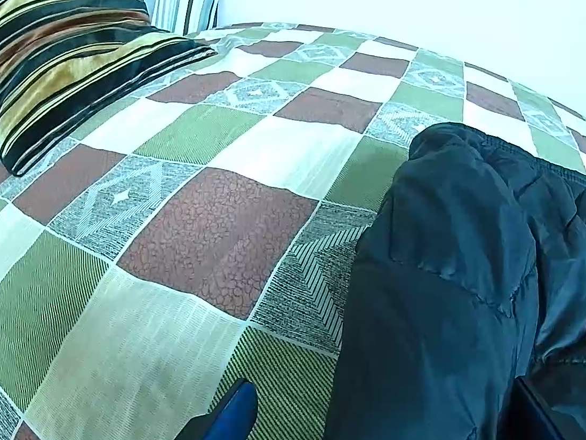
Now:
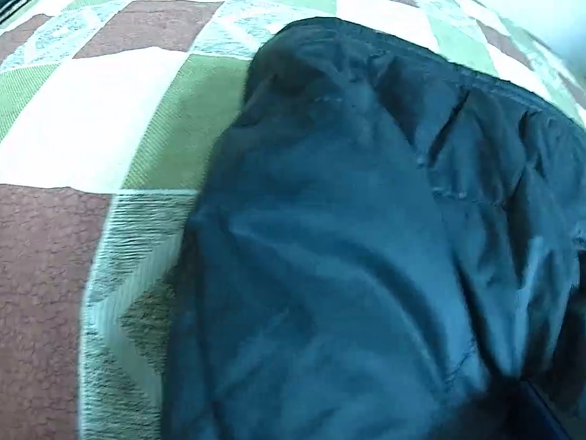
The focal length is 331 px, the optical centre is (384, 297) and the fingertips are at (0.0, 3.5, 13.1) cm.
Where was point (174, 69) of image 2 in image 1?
[354, 143]
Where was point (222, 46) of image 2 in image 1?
[385, 134]
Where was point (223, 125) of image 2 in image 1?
[391, 186]
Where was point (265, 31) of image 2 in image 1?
[413, 130]
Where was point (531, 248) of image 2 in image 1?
[573, 264]
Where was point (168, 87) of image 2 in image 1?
[352, 153]
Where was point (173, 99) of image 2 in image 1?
[356, 160]
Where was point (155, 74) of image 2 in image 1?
[341, 142]
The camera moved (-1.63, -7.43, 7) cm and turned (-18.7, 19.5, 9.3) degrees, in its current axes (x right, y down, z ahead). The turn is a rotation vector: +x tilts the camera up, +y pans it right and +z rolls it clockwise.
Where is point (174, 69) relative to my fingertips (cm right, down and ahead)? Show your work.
Same point in image 1: (354, 143)
Lens distortion: too large to triangulate
Depth by eye: about 11.8 cm
Right of the camera: about -11.3 cm
Down from the camera: about -12.2 cm
From the fingertips = (right, down, depth) - fingertips = (-11.3, -12.2, 11.8) - (0.0, 3.5, 13.1) = (-11.3, -15.7, -1.3) cm
Is that point where the fingertips would close? no
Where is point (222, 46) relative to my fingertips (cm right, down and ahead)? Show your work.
Same point in image 1: (385, 134)
Lens distortion: too large to triangulate
Depth by eye: about 13.6 cm
Right of the camera: about -9.7 cm
Down from the camera: about -15.0 cm
From the fingertips = (right, down, depth) - fingertips = (-9.7, -15.0, 13.6) - (0.0, 3.5, 13.1) = (-9.7, -18.5, 0.5) cm
Is that point where the fingertips would close? no
